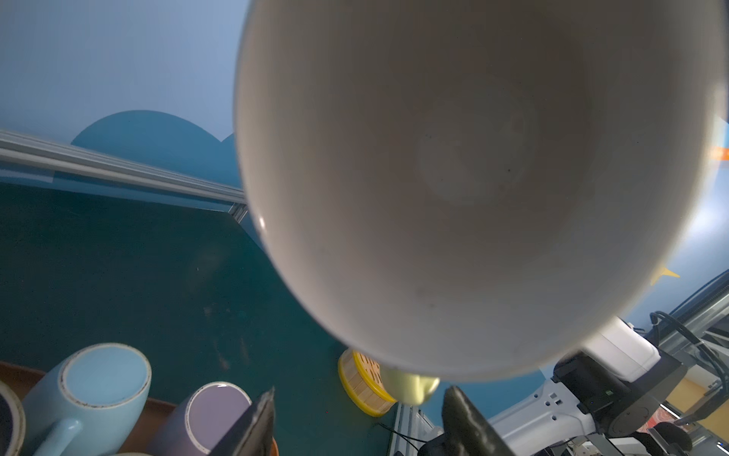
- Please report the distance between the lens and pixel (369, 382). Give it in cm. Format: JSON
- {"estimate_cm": 54.9}
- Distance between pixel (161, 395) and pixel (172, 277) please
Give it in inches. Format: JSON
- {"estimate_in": 8.1}
